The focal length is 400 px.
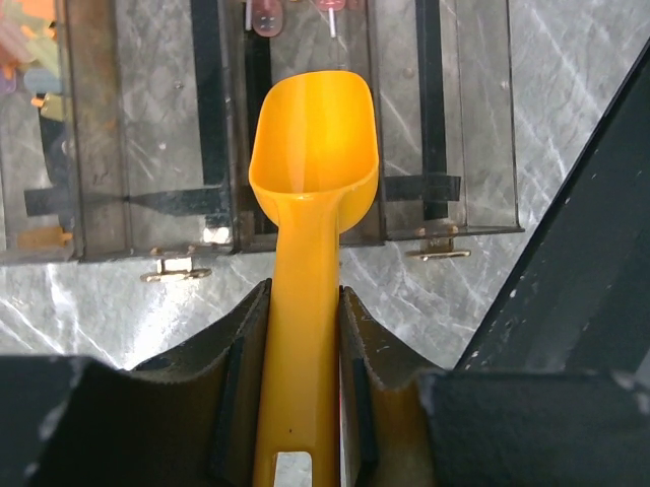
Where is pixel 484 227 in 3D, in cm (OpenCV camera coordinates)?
(11.6, -1.3, 28.5)

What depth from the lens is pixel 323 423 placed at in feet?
0.362

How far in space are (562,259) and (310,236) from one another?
231mm

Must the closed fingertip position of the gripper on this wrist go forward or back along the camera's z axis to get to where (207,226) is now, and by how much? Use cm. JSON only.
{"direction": "forward", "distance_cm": 11.7}

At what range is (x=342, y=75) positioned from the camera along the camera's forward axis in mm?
222

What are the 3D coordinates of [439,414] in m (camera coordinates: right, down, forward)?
(0.011, 0.016, 0.038)

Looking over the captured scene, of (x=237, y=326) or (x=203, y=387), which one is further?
(x=237, y=326)

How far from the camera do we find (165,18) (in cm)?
25.9

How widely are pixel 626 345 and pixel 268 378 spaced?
0.302 m

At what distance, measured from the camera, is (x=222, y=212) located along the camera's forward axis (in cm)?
26.7

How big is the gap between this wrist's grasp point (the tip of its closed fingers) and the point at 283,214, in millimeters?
31

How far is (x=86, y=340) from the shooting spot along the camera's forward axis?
10.43 inches

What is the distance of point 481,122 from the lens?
0.923 ft

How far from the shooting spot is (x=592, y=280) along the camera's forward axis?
0.954ft

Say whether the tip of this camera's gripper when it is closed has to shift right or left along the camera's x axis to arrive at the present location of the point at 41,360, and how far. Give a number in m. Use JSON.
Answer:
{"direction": "left", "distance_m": 0.019}

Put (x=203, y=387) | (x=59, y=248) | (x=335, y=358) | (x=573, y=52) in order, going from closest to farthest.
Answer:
(x=203, y=387)
(x=335, y=358)
(x=59, y=248)
(x=573, y=52)

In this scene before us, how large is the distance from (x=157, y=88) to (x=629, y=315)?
1.224ft

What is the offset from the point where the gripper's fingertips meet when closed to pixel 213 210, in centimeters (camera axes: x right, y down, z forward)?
(-6.8, -4.2, 11.7)

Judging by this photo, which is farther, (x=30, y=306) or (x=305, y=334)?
(x=30, y=306)

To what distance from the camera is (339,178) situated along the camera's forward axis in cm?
20.0

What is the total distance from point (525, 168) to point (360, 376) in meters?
0.263

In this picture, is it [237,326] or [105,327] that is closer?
[237,326]

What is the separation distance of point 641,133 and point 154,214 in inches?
13.93

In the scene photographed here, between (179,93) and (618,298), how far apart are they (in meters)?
0.346

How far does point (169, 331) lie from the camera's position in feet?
0.884

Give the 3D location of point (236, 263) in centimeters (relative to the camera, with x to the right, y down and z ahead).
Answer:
(-6.0, 1.2, 27.1)

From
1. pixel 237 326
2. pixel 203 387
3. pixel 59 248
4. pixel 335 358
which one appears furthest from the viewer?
pixel 59 248
